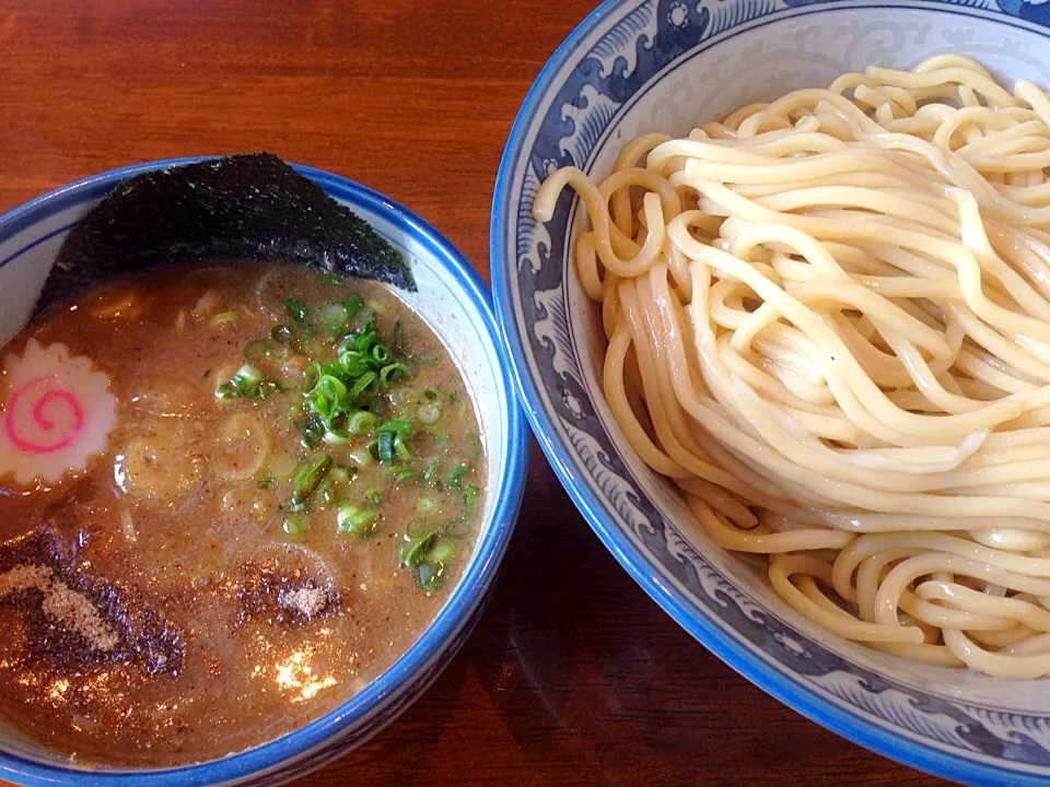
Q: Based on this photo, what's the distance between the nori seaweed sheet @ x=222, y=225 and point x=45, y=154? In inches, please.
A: ~3.7 inches
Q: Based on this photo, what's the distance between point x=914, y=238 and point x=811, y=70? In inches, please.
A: ~2.9 inches
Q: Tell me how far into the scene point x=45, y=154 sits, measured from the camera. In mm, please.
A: ~337 millimeters
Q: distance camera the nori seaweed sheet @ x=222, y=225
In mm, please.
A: ~283 millimeters
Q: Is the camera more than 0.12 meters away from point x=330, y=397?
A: yes
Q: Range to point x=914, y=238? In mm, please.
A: ~249 millimeters
